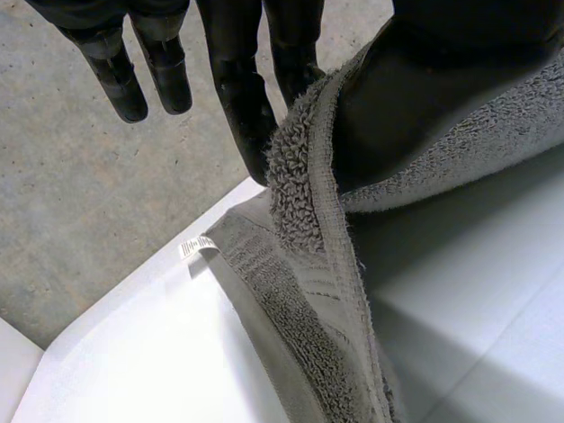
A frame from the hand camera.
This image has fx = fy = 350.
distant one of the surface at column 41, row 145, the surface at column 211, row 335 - The surface at column 41, row 145.
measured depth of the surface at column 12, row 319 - 0.55 m.
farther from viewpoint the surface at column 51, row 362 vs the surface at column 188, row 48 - The surface at column 188, row 48.
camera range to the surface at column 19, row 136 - 0.52 m.
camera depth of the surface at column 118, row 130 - 0.57 m.
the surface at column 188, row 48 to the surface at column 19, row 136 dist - 0.29 m.
